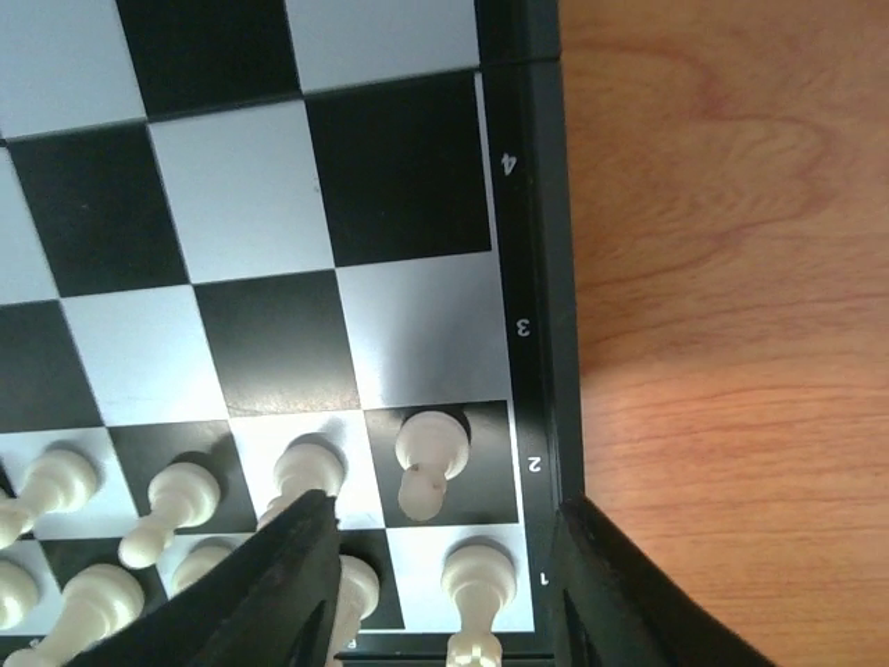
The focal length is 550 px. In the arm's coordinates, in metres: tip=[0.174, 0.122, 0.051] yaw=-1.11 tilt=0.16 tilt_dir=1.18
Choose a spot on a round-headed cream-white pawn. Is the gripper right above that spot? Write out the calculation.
Round-headed cream-white pawn: at (434, 441)
Where the gripper would land: (460, 471)
Error right in the picture ≈ -0.006 m
Error up in the picture ≈ 0.004 m
Picture right, in the arm's axes = (cos(yaw), sin(yaw)) = (cos(-1.11), sin(-1.11)) = (0.445, -0.896)
Picture up, in the arm's axes = (-sin(yaw), cos(yaw)) = (0.896, 0.445)
Move = error right × picture right + error up × picture up = -0.006 × (0.445, -0.896) + 0.004 × (0.896, 0.445) = (0.001, 0.007) m
New position = tip + move = (0.174, 0.122) + (0.001, 0.007) = (0.175, 0.129) m
Distance to move = √(0.001² + 0.007²) = 0.007 m
Lined up (within 0.02 m)? 0.007 < 0.02, so yes
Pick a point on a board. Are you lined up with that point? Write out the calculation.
Board: at (285, 214)
Where the gripper would land: (460, 471)
Error right in the picture ≈ -0.035 m
Error up in the picture ≈ 0.050 m
Picture right, in the arm's axes = (cos(yaw), sin(yaw)) = (cos(-1.11), sin(-1.11)) = (0.445, -0.896)
Picture up, in the arm's axes = (-sin(yaw), cos(yaw)) = (0.896, 0.445)
Move = error right × picture right + error up × picture up = -0.035 × (0.445, -0.896) + 0.050 × (0.896, 0.445) = (0.029, 0.054) m
New position = tip + move = (0.174, 0.122) + (0.029, 0.054) = (0.203, 0.176) m
Distance to move = √(0.029² + 0.054²) = 0.061 m
Lined up (within 0.02 m)? 0.061 ≥ 0.02, so no
